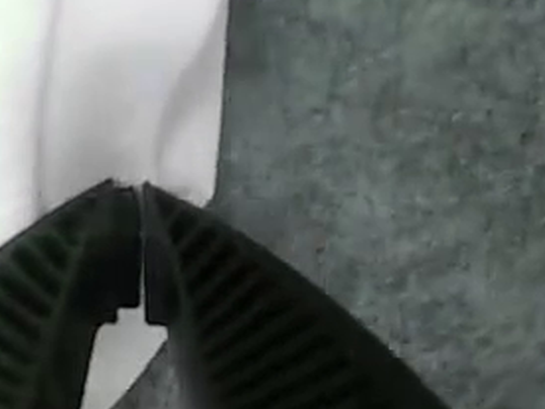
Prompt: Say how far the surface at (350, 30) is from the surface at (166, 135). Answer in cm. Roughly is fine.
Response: 3 cm

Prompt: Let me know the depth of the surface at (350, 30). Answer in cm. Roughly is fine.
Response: 12 cm

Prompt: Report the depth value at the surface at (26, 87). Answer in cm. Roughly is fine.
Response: 11 cm

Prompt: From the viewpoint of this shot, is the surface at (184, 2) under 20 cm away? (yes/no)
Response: yes

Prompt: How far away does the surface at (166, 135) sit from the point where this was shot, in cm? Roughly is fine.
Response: 12 cm

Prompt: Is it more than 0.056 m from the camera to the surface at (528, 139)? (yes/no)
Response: yes

